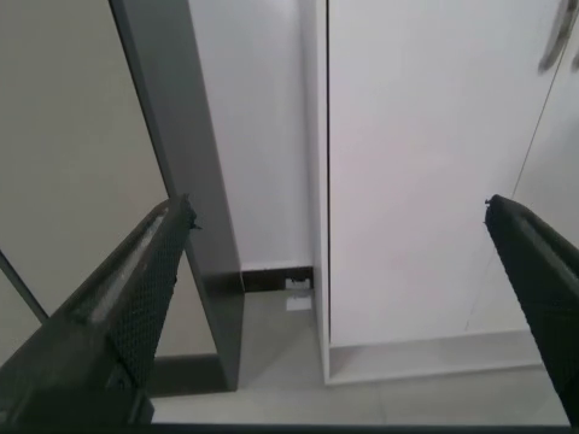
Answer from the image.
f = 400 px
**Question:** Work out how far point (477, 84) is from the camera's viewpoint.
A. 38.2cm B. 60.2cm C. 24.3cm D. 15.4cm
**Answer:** A

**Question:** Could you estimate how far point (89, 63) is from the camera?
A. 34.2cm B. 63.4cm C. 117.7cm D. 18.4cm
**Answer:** A

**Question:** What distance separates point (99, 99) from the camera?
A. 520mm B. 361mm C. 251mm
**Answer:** B

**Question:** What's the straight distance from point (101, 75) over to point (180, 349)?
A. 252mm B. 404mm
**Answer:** B

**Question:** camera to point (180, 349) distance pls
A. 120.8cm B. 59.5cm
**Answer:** B

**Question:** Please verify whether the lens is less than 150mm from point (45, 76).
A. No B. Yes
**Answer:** A

